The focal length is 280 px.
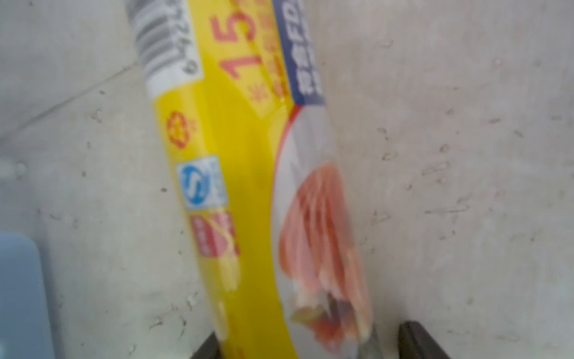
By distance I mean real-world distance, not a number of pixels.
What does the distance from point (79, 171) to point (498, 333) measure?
0.489 ft

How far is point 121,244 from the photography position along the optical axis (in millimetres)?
101

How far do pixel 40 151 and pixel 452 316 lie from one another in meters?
0.15

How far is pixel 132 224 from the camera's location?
10.0cm

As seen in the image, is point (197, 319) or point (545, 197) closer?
point (545, 197)

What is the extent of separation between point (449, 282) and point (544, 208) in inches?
1.44

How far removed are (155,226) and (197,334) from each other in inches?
1.52

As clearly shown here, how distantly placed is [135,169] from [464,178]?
0.11 m

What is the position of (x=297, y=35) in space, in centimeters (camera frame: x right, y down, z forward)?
(0.3, -3.2, 6.7)

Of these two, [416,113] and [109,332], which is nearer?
[416,113]

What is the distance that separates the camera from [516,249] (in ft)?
0.27

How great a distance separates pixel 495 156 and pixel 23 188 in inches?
6.11

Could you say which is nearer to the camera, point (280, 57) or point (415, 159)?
point (280, 57)

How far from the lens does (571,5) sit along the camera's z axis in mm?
72

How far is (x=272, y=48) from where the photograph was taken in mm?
62

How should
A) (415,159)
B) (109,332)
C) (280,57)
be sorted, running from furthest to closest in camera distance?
(109,332) → (415,159) → (280,57)

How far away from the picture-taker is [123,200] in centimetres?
9.9

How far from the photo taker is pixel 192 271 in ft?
0.33

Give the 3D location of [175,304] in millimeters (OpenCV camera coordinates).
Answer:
(-38, 41, 101)

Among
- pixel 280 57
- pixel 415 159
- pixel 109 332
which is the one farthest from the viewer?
pixel 109 332

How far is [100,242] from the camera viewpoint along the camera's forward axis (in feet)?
0.34

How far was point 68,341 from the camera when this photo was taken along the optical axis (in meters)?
0.11

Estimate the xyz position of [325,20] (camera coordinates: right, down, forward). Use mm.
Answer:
(12, -45, 84)
